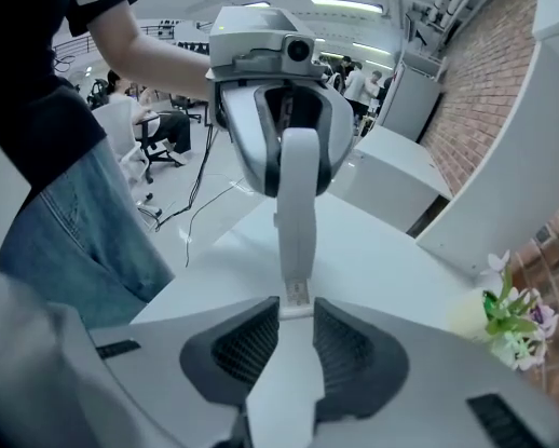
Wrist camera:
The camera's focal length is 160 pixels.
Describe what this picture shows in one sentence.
A wide-angle view from a gripper shows another white gripper-like device above a white table, with a person in jeans standing on the left, people in a busy office behind, and flowers by a brick wall on the right.
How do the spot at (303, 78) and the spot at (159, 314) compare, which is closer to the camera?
Between the spot at (159, 314) and the spot at (303, 78), the nearer to the camera turns out to be the spot at (303, 78).
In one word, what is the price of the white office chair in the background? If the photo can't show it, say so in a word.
Unknown
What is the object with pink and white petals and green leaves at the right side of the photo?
It is a bunch of flowers in a pale pot.
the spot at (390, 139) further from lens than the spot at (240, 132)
Yes.
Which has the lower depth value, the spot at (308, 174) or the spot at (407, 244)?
Between the spot at (407, 244) and the spot at (308, 174), the nearer to the camera turns out to be the spot at (308, 174).
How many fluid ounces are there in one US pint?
16 fluid ounces
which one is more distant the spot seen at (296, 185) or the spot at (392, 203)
Measured from the camera, the farther of the spot seen at (296, 185) and the spot at (392, 203) is the spot at (392, 203).
